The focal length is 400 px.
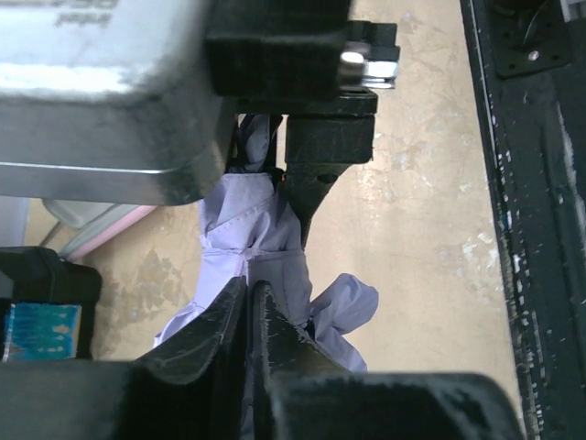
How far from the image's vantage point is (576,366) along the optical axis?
1.234 ft

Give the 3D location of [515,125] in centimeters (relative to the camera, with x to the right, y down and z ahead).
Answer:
(24.0, -10.3, 43.8)

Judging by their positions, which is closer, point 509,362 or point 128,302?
point 509,362

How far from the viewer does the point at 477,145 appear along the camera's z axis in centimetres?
45.1

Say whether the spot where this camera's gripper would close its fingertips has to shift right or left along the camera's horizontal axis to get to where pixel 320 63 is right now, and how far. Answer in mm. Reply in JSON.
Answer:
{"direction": "right", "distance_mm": 19}

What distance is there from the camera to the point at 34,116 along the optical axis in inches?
1.64

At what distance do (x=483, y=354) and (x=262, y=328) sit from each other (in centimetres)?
38.4

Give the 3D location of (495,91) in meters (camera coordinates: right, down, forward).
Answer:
(0.227, -0.144, 0.453)

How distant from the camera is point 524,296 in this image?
0.402 metres

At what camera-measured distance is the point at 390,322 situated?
438 millimetres

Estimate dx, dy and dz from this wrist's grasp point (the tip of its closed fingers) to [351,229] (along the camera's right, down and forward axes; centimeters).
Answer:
(8.4, -1.4, 32.6)

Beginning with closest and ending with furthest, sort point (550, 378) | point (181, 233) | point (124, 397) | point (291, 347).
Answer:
1. point (124, 397)
2. point (291, 347)
3. point (550, 378)
4. point (181, 233)

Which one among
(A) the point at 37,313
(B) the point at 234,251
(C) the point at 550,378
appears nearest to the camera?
(B) the point at 234,251

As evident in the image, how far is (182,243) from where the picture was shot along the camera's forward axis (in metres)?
0.541

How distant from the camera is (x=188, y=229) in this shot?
0.543 m

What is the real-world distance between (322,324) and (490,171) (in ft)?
1.168

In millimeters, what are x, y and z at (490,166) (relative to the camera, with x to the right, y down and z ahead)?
(214, -58, 441)

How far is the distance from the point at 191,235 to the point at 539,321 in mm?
414

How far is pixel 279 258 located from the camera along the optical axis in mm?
153

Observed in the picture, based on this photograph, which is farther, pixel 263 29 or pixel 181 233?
pixel 181 233

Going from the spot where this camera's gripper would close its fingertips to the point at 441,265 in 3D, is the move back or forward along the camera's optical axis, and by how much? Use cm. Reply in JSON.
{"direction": "forward", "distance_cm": 28.8}

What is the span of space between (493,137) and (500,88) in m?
0.058

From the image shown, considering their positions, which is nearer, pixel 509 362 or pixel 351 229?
pixel 509 362

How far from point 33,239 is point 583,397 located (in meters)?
0.761

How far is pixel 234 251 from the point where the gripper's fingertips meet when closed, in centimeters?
1.5

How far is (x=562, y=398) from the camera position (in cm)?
37.4

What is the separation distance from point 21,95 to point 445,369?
1.469 ft
